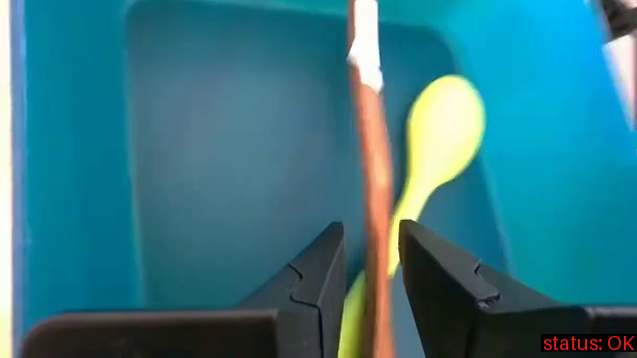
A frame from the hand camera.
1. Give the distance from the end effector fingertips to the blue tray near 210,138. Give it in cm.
7.4 cm
